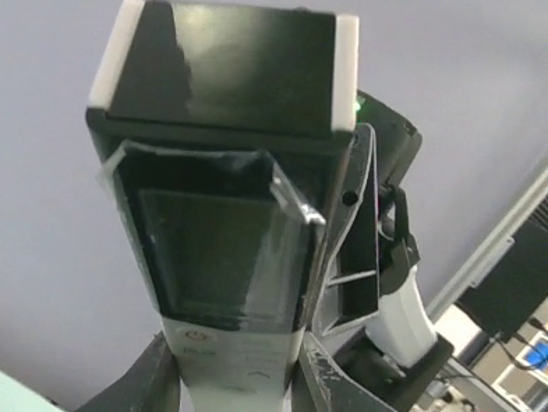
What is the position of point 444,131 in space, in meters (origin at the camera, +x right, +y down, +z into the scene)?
(0.251, -0.107, 0.834)

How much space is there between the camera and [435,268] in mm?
867

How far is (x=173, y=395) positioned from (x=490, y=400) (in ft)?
3.453

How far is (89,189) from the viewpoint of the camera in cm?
74.6

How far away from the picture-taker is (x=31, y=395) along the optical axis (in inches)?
26.88

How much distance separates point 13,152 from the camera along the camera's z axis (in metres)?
0.719

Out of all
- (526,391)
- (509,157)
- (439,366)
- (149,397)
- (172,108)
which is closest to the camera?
(172,108)

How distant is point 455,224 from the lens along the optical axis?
861 mm

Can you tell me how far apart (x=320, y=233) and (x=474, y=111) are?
2.718 ft

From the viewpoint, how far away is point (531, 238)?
99.9 centimetres

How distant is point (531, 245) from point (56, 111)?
0.825 meters

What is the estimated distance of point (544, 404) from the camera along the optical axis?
3.992m

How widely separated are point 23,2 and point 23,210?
267 mm

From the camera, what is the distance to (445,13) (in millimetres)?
808

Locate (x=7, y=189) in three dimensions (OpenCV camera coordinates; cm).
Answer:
(-36.3, -2.3, 72.4)

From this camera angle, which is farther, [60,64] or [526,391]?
[526,391]

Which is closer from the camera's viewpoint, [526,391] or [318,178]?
[318,178]

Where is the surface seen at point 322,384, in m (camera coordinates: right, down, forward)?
(0.009, 0.033, 0.100)

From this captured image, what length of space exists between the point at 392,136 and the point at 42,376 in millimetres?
655

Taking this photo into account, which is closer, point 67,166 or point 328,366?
point 328,366

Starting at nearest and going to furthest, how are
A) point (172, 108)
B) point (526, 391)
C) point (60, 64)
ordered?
point (172, 108) → point (60, 64) → point (526, 391)

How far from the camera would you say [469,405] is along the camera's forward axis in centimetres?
140.5

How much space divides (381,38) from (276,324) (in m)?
0.756
